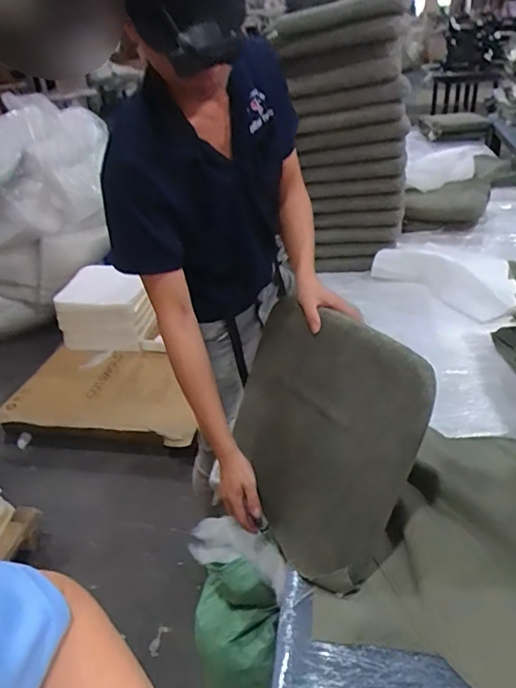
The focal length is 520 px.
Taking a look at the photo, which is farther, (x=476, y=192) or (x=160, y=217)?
(x=476, y=192)

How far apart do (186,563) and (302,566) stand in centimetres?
76.6

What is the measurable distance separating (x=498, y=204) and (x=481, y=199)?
35.2cm

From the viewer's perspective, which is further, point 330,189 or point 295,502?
point 330,189

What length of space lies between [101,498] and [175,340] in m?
1.133

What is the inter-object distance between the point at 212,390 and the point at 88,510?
1061 millimetres

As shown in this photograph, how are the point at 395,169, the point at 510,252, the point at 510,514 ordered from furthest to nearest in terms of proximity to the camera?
the point at 510,252, the point at 395,169, the point at 510,514

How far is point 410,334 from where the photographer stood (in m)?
1.666

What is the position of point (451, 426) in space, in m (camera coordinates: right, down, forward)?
(0.464, 0.197, 1.257)

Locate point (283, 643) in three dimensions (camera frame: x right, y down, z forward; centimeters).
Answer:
(4.0, 47.8, 83.8)

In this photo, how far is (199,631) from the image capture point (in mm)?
1182

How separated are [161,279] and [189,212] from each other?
15.9 cm

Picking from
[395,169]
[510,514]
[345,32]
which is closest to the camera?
[510,514]

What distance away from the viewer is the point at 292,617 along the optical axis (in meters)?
0.863

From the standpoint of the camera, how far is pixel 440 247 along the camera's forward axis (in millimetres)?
2247

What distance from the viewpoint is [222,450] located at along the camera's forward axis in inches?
41.89

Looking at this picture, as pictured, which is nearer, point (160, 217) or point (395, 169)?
point (160, 217)

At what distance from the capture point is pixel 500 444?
1.165 m

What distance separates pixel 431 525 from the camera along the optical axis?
0.925 m

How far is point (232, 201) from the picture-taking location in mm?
1058

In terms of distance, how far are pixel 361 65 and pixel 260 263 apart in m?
0.847

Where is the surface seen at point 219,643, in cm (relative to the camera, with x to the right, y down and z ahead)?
(-8.3, 65.0, 113.8)

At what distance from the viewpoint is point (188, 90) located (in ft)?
2.463
